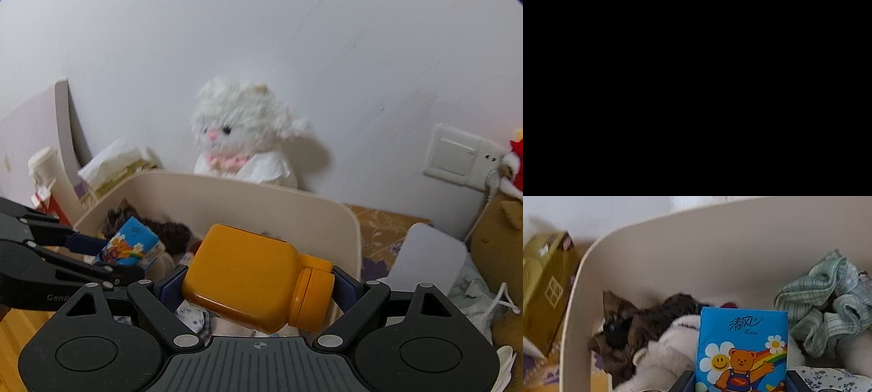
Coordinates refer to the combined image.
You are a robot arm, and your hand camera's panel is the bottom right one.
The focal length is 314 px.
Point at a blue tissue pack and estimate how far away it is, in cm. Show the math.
Pixel: (740, 364)
Opposite edges: (695, 370), (785, 373)
Size in the image = sqrt((785 - 695)**2 + (373 - 370)**2) = 90 px
True size ~ 4.2 cm
Depth = focal length * true size / size in the image = 314 * 4.2 / 90 = 14.7 cm
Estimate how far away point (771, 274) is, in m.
0.298
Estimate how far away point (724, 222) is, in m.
0.242
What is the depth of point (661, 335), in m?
0.194
